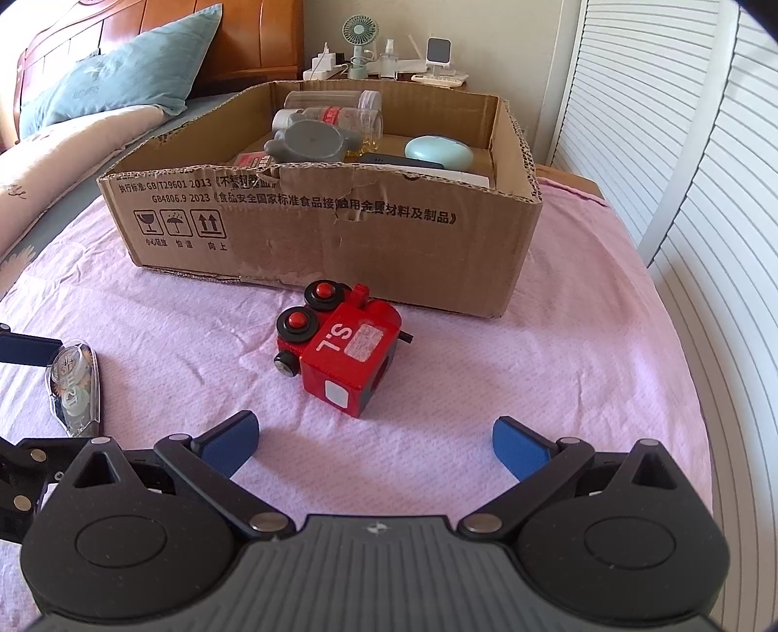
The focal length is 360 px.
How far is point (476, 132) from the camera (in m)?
0.323
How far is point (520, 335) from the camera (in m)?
0.187
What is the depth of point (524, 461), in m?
0.107
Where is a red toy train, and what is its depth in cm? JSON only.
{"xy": [341, 340], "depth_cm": 14.9}
